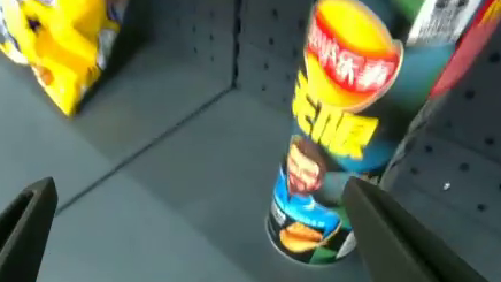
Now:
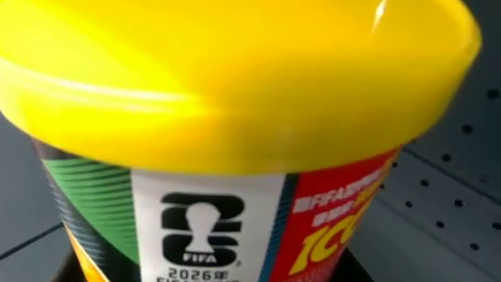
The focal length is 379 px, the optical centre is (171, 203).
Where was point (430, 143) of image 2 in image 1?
hidden
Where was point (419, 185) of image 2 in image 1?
hidden
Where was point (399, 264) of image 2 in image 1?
hidden
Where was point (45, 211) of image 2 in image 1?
hidden
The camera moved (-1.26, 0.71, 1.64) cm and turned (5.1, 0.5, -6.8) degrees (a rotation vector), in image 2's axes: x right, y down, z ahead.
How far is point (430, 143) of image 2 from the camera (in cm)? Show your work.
Match in image 1: hidden, so can't triangulate
Depth ≈ 26.1 cm
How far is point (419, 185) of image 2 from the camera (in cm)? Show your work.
Match in image 1: hidden, so can't triangulate
Depth ≈ 28.0 cm
